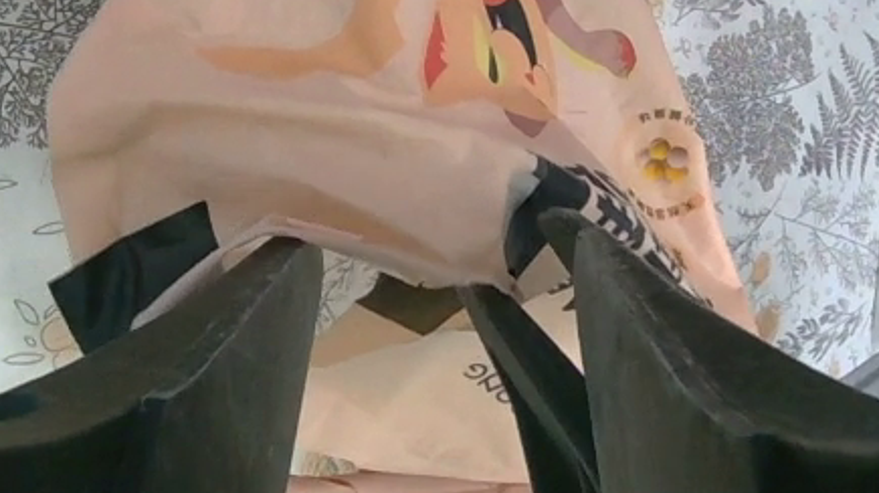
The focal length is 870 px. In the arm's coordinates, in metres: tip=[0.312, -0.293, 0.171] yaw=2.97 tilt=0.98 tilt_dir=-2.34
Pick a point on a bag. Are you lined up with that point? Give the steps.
Bag: pixel (370, 77)
Going straight down, the gripper lands at: (395, 222)
Offset right in the picture ≈ 0.004 m
Offset up in the picture ≈ 0.026 m
Picture right, in the arm's axes = (cos(yaw), sin(yaw)) = (cos(2.97), sin(2.97)) = (-0.985, 0.171)
Picture up, in the arm's axes = (-sin(yaw), cos(yaw)) = (-0.171, -0.985)
Move = offset right × picture right + offset up × picture up = 0.004 × (-0.985, 0.171) + 0.026 × (-0.171, -0.985) = (-0.008, -0.025) m
New position = tip + move = (0.312, -0.293) + (-0.008, -0.025) = (0.304, -0.318) m
Distance to move = √((-0.008)² + (-0.025)²) = 0.026 m
Lined up (within 0.02 m)? 0.026 ≥ 0.02, so no
